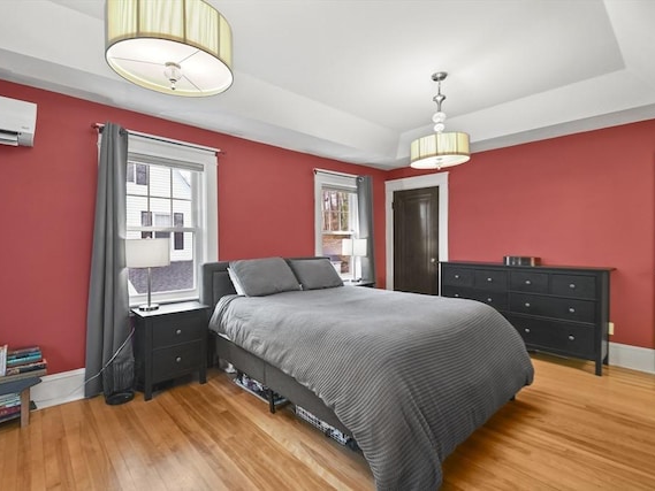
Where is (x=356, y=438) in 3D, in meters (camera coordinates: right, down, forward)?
(0.13, 0.89, 1.53)

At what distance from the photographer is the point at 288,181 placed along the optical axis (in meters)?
4.04

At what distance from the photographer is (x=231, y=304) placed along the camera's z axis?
9.27 feet

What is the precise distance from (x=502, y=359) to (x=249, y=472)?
1.67 metres

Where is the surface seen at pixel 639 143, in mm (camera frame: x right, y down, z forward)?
(2971, -978, 3241)

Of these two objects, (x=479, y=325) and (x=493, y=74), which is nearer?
(x=479, y=325)

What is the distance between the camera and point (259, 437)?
204cm

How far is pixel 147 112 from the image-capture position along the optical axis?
9.45 ft

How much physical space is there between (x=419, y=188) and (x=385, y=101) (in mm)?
1776

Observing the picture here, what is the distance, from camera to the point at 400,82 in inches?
118

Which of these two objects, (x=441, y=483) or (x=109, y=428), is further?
(x=109, y=428)

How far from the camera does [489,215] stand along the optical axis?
13.8 ft

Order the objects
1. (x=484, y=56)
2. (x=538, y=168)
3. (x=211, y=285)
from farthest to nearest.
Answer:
(x=538, y=168) → (x=211, y=285) → (x=484, y=56)

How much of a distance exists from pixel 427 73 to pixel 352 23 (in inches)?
36.6

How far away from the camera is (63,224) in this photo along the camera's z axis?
8.20ft

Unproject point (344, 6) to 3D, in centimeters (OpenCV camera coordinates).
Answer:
(10, -147, 203)

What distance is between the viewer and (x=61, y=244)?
249 centimetres

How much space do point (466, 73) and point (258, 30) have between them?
5.77ft

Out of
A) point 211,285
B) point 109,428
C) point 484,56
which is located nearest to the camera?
point 109,428

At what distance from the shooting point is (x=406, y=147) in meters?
4.44

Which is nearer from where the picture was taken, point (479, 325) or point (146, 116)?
point (479, 325)

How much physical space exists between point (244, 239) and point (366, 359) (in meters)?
2.37

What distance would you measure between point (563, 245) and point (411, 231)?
1.88m
